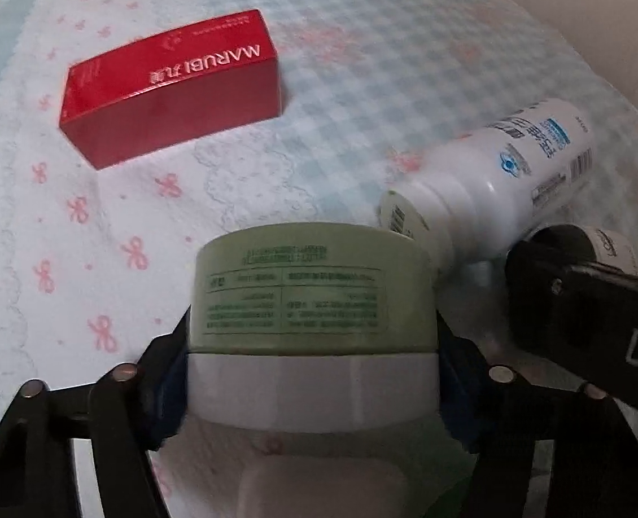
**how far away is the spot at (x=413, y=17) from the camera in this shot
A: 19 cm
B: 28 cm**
A

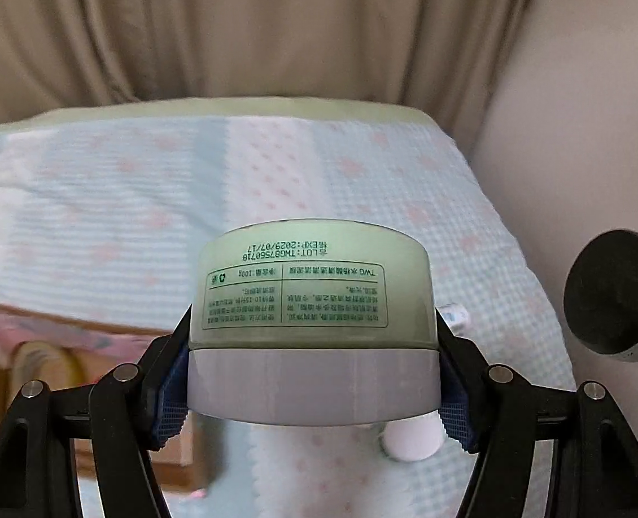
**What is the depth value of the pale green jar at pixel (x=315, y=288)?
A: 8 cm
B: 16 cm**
A

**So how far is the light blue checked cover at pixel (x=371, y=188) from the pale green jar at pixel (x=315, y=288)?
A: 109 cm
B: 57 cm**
B

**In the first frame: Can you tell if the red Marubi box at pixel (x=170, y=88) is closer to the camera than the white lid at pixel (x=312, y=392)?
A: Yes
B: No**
B

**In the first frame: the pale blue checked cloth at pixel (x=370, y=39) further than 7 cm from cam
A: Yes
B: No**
A

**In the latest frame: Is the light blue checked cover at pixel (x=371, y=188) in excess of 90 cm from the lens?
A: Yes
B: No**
B

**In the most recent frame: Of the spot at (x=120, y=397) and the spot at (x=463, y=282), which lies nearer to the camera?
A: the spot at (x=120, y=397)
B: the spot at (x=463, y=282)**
A

